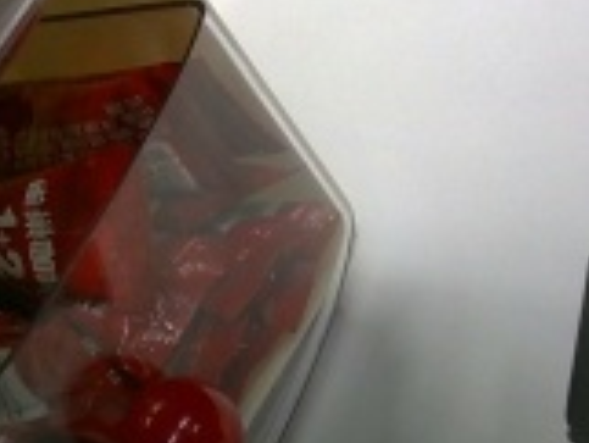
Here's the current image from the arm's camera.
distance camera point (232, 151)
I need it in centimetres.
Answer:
About 13.9 cm from the camera.
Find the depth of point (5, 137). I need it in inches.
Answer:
About 5.2 in.
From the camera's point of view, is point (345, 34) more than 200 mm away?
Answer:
Yes.
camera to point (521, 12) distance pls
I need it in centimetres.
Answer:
Around 21.5 cm.
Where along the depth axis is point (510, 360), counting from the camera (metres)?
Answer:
That's 0.158 m.
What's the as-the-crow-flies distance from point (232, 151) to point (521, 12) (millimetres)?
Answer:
roughly 111 mm
